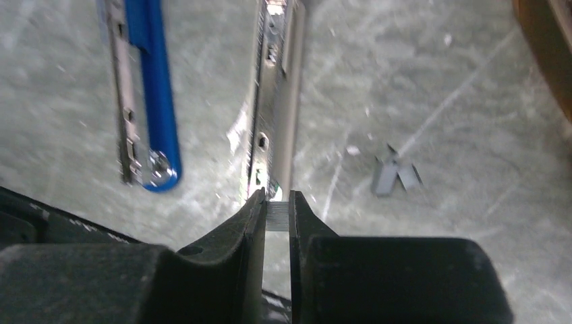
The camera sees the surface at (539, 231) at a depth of 20.6 cm.
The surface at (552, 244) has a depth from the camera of 20.7 cm.
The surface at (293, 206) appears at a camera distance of 11.6 cm.
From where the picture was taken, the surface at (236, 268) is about 6.2 cm away.
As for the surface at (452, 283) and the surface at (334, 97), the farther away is the surface at (334, 97).
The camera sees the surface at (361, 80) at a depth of 20.2 cm.
